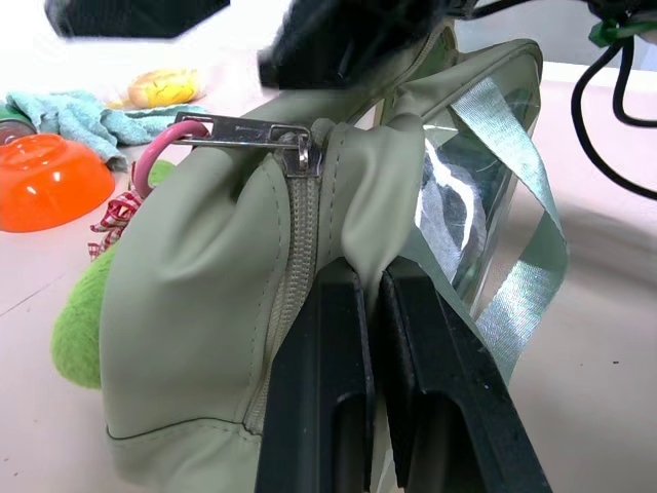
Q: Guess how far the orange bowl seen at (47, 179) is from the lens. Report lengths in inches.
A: 13.3 in
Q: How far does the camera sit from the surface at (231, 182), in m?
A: 0.095 m
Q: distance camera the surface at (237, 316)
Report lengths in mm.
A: 94 mm
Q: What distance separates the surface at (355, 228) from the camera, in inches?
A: 3.4 in
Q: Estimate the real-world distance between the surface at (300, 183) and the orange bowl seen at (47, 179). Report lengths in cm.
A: 34.0 cm
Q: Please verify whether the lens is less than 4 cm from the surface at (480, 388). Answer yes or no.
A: no
